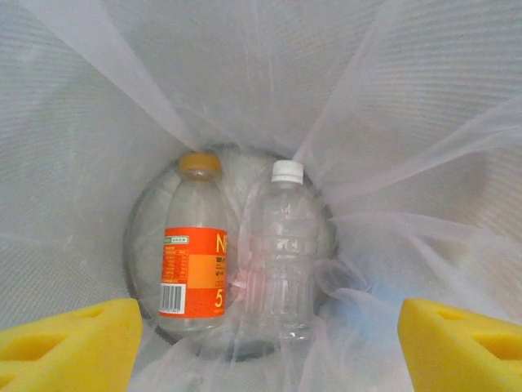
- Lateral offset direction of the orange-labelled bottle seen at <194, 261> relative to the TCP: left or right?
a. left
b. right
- a
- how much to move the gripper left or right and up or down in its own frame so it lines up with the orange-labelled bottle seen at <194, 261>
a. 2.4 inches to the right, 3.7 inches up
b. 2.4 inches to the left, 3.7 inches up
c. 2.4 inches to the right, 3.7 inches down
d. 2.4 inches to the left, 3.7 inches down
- d
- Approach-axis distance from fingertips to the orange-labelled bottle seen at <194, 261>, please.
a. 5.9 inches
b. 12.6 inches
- a
